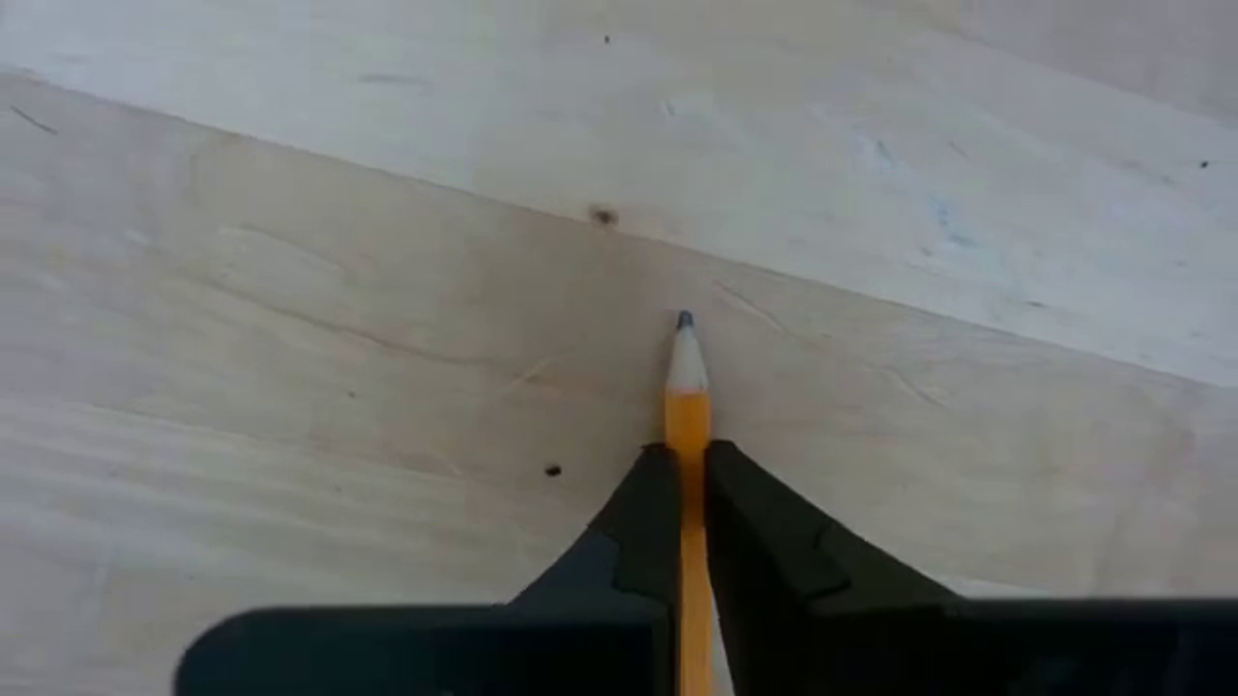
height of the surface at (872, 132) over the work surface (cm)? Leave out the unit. 0.0
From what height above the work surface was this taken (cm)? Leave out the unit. 9.9
